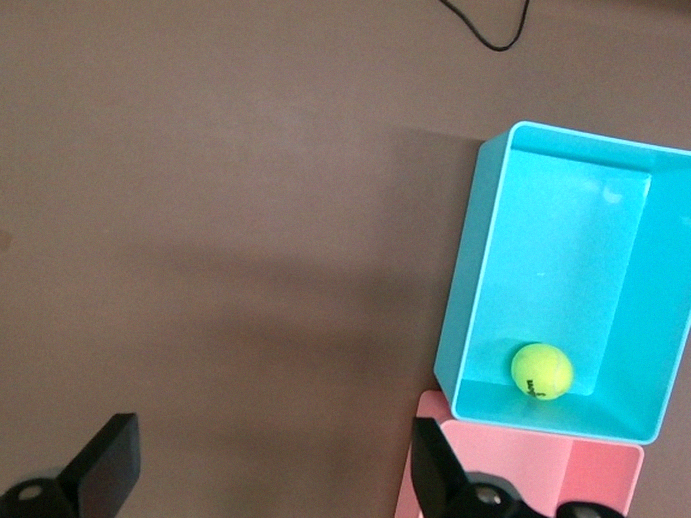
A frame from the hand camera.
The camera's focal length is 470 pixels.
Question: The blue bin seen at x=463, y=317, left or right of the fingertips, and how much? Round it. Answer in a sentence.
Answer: The side-to-side move that centers the gripper on the blue bin seen at x=463, y=317 is 7 inches to the right.

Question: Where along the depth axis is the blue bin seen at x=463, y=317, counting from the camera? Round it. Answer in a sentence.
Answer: The blue bin seen at x=463, y=317 has a depth from the camera of 20 inches.

